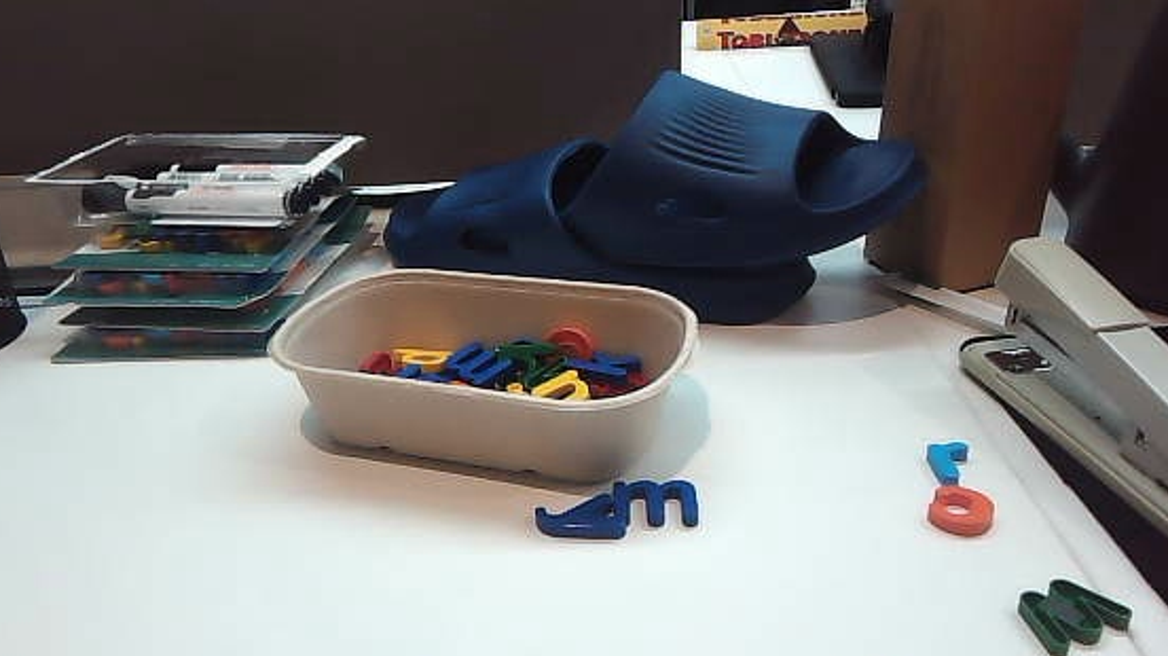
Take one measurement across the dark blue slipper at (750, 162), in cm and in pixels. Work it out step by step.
True span ~ 9.7 cm
Edge pixels: (722, 268), (767, 102)
Span in pixels = sqrt((767 - 722)**2 + (268 - 102)**2) = 172 px
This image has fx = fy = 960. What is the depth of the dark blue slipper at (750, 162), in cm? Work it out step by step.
Depth = focal length * true span / span in pixels = 960 * 9.7 / 172 = 54.1 cm
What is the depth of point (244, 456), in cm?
44.5
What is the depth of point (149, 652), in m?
0.335
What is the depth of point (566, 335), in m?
0.469
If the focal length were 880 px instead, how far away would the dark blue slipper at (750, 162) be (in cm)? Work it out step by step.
Depth = focal length * true span / span in pixels = 880 * 9.7 / 172 = 49.6 cm
